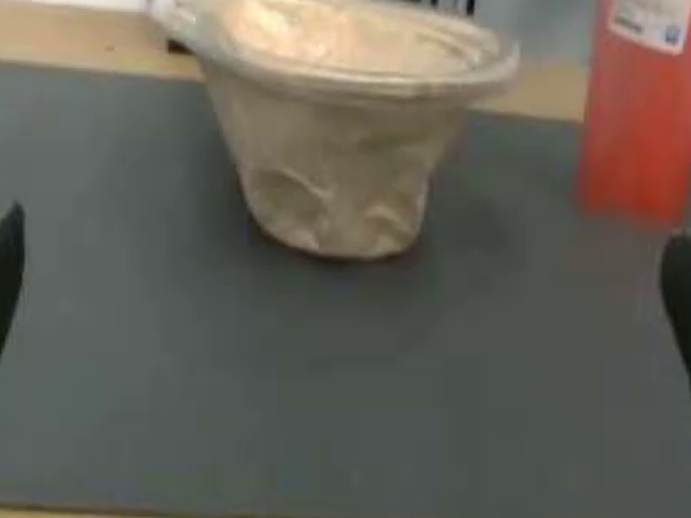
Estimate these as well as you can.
In this photo, of the spot at pixel (160, 152) and the spot at pixel (538, 501), the one closer to the camera is the spot at pixel (538, 501).
In this photo, of the spot at pixel (354, 0) and the spot at pixel (366, 510), the one closer to the camera is the spot at pixel (366, 510).
The image puts the spot at pixel (596, 433) at a depth of 10in.
The spot at pixel (63, 367) appears at a camera distance of 10in.
By my estimate, the spot at pixel (448, 84) is 11in from the camera.
The estimated distance from the spot at pixel (354, 0) to the spot at pixel (63, 367) is 10in.
